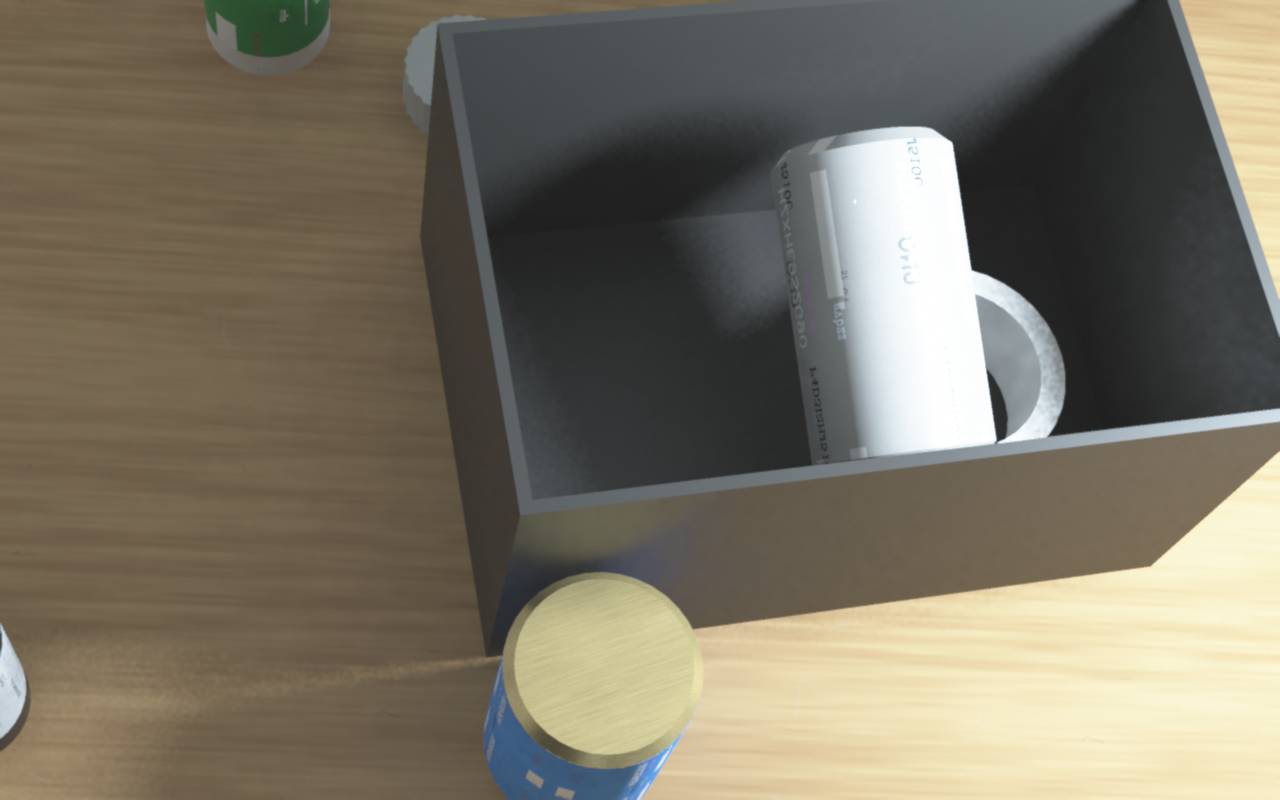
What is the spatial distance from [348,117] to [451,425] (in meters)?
0.164

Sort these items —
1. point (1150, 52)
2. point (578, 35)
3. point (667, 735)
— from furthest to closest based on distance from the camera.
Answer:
1. point (1150, 52)
2. point (578, 35)
3. point (667, 735)

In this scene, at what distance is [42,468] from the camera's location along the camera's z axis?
0.849 metres

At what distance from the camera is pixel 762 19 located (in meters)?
0.793

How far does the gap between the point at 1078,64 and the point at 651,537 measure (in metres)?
0.301

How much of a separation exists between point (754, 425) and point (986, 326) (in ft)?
0.372

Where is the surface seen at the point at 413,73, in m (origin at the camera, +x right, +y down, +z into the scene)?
(-0.104, -0.149, 0.922)

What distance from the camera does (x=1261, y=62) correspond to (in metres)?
1.023

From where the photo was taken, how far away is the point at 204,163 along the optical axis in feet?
3.009

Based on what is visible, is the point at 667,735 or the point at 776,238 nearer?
the point at 667,735

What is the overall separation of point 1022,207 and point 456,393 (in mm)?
301

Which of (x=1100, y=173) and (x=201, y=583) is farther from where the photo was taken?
(x=1100, y=173)

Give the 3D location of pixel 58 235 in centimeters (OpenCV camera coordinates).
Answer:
(-25.7, -7.3, 89.3)

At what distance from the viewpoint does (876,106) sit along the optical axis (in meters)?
0.873

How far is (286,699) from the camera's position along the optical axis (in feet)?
2.701

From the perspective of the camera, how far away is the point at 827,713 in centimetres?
85.3

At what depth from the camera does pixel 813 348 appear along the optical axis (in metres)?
0.798
